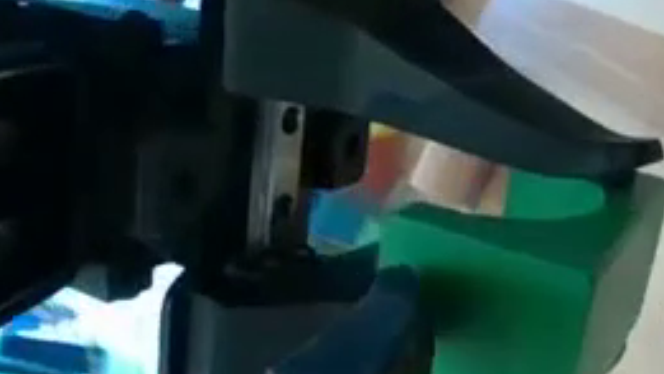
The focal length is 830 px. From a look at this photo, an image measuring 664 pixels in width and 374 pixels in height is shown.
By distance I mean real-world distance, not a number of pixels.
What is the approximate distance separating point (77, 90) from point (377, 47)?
6.1 cm

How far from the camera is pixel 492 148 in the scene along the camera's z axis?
14.2 cm

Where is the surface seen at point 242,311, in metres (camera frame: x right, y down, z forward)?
(-0.017, 0.025, 0.172)

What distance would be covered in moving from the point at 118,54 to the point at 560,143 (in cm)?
8.9

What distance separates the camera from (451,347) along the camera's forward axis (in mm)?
107

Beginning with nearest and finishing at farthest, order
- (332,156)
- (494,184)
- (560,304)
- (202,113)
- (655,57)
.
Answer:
(560,304) → (202,113) → (332,156) → (655,57) → (494,184)

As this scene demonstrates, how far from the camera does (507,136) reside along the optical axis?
0.140 m

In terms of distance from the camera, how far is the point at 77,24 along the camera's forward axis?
0.555 ft

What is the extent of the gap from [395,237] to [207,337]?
82mm

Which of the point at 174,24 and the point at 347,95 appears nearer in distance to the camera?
the point at 347,95

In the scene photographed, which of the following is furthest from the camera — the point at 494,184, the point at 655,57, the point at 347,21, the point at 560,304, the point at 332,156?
the point at 494,184

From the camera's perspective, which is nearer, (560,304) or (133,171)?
(560,304)

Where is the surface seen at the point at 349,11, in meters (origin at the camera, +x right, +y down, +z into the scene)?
(0.004, -0.032, 0.153)

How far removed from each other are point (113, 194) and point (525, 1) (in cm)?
35.0

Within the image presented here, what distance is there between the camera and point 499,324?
0.339ft

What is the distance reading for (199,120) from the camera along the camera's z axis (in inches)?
6.91

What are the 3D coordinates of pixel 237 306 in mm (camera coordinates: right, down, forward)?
(-18, 24, 173)

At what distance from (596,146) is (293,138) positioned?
0.072 metres

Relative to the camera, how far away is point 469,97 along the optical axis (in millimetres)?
142

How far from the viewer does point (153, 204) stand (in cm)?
17.7

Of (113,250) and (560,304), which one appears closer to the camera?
(560,304)

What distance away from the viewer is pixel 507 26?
479mm
